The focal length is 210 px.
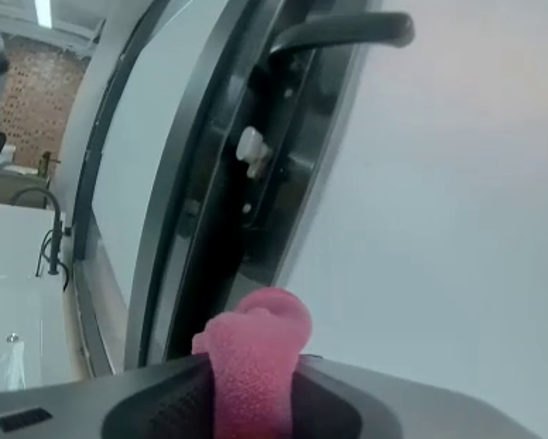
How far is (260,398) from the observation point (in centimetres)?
7.5

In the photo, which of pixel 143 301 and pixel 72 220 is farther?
pixel 72 220

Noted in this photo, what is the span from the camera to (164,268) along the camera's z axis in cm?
22.3

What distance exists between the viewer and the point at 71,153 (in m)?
1.776

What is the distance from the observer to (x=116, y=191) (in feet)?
2.707

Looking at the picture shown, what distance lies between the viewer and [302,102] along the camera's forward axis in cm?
19.0

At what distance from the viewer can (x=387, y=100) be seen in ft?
0.530

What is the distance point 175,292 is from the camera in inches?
8.04

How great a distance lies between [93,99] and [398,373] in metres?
3.010

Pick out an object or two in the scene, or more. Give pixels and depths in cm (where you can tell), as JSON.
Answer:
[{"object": "black lever handle", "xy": [345, 31]}, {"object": "bunched pink cloth", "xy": [253, 387], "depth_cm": 7.6}]

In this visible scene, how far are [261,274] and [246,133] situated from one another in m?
0.127

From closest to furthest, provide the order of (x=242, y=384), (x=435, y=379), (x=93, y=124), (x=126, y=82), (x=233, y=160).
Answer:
1. (x=242, y=384)
2. (x=435, y=379)
3. (x=233, y=160)
4. (x=126, y=82)
5. (x=93, y=124)

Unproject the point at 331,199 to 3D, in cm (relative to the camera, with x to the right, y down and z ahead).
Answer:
(4.9, -1.7, 18.4)

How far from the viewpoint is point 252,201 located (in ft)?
0.667

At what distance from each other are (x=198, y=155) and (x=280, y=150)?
0.090 meters

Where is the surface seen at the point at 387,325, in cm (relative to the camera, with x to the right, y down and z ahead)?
(8.9, 7.9, 14.5)

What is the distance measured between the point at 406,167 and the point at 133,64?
1.959 meters

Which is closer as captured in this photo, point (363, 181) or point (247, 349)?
point (247, 349)
